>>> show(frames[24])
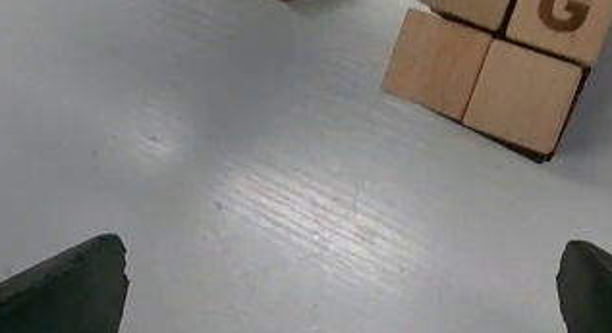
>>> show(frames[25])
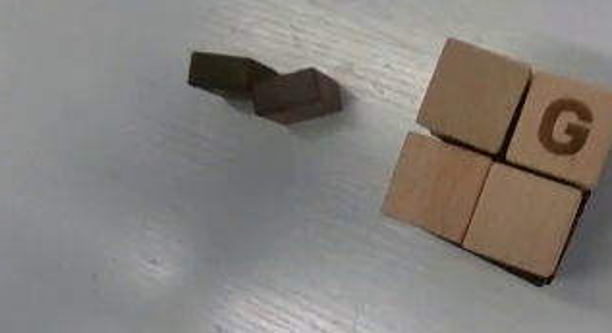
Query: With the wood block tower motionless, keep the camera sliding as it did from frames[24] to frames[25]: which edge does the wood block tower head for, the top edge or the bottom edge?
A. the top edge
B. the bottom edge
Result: B
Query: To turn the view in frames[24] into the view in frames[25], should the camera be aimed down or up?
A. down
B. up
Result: B
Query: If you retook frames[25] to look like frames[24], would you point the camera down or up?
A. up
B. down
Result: B
